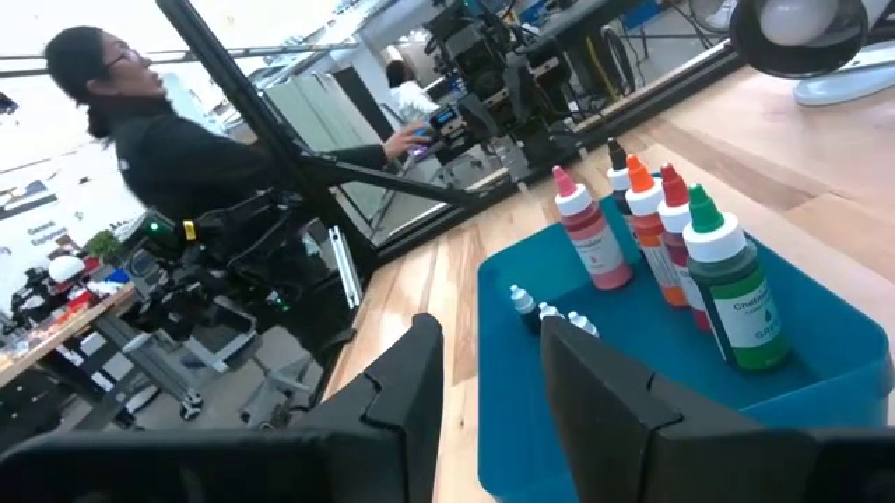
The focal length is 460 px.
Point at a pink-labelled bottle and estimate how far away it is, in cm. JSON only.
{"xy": [585, 224], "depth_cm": 37.5}
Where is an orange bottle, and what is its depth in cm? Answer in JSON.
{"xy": [645, 196], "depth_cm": 30.5}
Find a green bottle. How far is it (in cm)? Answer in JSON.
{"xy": [722, 264], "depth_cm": 23.4}
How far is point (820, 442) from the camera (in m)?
0.04
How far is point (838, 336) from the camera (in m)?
0.21
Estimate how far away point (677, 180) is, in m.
0.27
